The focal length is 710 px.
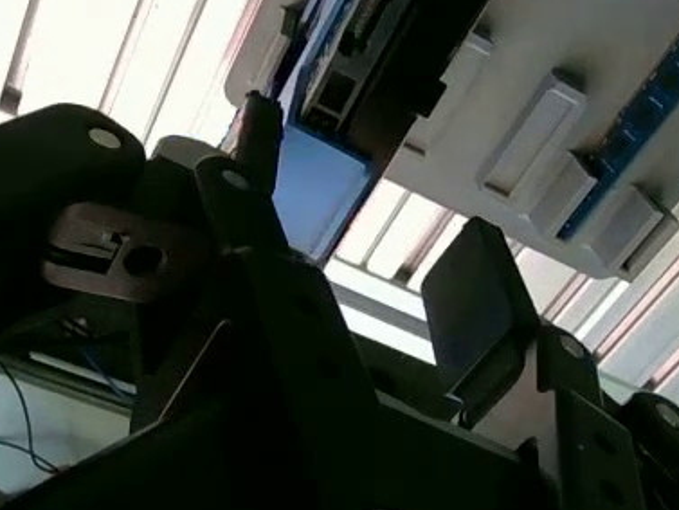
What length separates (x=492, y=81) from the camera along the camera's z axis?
0.969 ft

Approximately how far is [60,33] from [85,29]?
0.036 ft

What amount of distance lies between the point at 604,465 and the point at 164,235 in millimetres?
65

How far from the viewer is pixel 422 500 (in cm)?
7.1

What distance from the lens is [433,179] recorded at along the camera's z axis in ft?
1.047

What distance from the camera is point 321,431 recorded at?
7.1 centimetres

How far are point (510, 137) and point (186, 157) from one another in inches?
8.50

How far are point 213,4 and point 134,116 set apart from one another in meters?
0.062

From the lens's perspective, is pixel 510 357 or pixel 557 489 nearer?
pixel 557 489

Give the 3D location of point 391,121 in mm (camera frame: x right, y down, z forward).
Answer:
(11, -28, 152)

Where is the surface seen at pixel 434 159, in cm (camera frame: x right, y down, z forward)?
(4.2, -4.2, 31.4)

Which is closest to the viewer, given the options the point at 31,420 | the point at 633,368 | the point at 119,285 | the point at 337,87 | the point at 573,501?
the point at 573,501

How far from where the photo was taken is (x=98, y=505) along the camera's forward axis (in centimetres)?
6.2

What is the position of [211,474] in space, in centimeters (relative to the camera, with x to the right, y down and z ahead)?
(-1.3, 2.2, 7.0)

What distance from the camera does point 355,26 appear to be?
0.143 meters

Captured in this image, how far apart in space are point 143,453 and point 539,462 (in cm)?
5.0

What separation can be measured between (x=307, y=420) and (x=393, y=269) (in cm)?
28.5

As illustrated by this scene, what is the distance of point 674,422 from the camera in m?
0.112

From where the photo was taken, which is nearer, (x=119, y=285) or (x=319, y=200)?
(x=119, y=285)

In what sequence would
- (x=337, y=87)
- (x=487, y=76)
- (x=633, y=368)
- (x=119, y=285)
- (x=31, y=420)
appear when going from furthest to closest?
(x=31, y=420) → (x=633, y=368) → (x=487, y=76) → (x=337, y=87) → (x=119, y=285)

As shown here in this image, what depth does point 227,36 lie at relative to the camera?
29.3cm

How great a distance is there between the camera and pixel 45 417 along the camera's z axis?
4.300 ft

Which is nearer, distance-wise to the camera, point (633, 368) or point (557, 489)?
point (557, 489)
